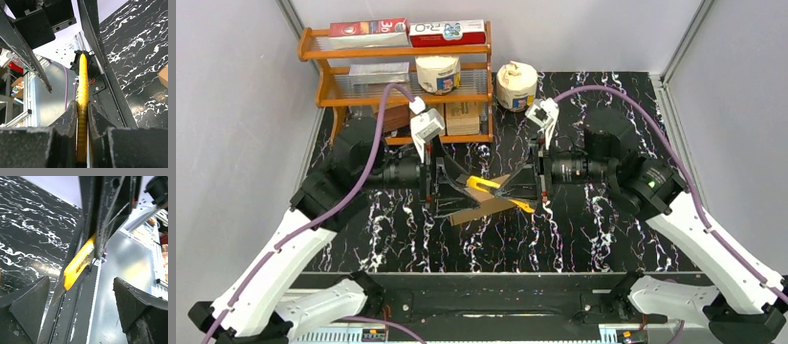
1. Compared with pixel (x=67, y=203), is the knife at (x=78, y=260) farther from the camera? Return a boolean.
false
2. Compared with pixel (x=144, y=275), is pixel (x=154, y=249) farther from the camera? Return a boolean.
true
3. Compared with pixel (x=77, y=215), is pixel (x=100, y=286) farther from the camera? Return a boolean.
false
4. Compared with pixel (x=121, y=248), is pixel (x=108, y=294) farther from the camera? Return a boolean.
false
5. I'd like to know the distance between the knife at (x=78, y=260) and pixel (x=121, y=248). Use centimeters.
68.4
